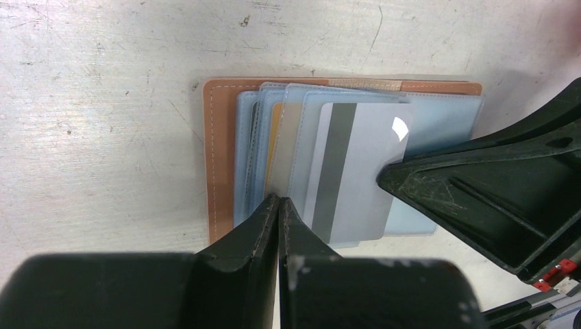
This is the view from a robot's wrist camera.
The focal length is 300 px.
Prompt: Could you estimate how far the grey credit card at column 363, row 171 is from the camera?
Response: Around 16.4 centimetres

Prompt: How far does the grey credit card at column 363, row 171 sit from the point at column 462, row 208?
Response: Around 5.5 centimetres

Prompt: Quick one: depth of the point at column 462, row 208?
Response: Around 15.5 centimetres

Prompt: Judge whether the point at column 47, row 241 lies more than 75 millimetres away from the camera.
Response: Yes

